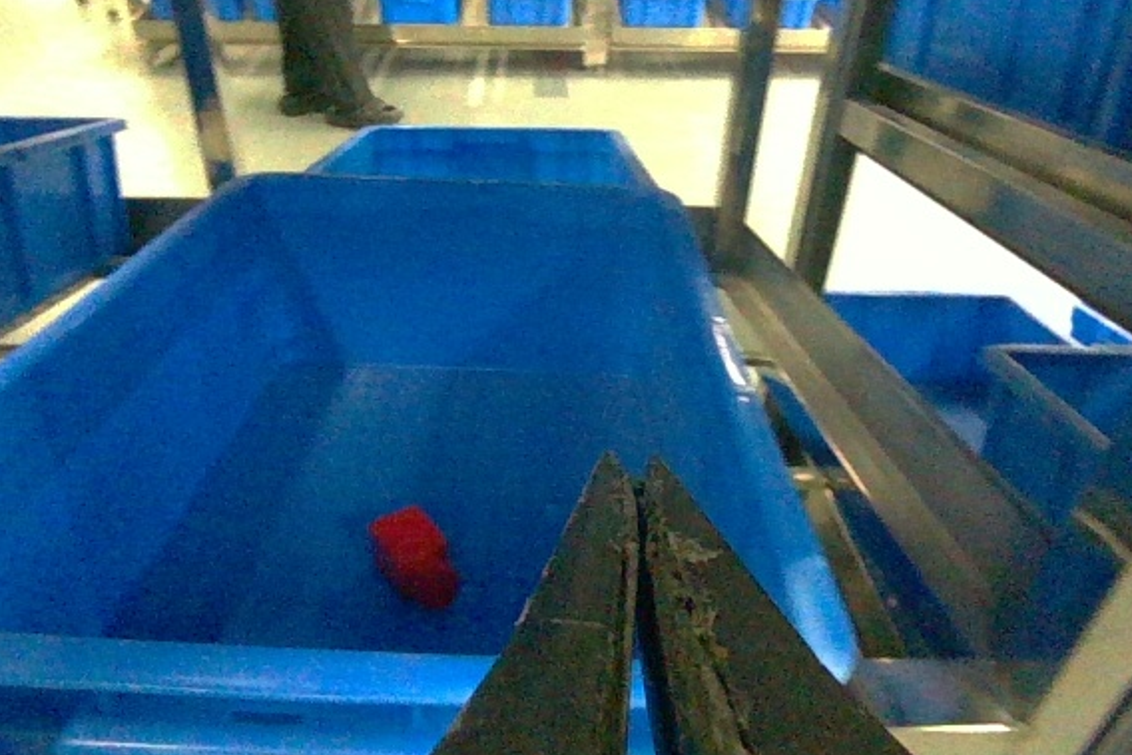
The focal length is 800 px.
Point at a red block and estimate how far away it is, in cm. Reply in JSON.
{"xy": [409, 540], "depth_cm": 44.4}
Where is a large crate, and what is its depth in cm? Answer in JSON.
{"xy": [329, 353], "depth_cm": 66.2}
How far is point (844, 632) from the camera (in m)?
0.226
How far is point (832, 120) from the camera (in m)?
0.950
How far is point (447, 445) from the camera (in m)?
0.580
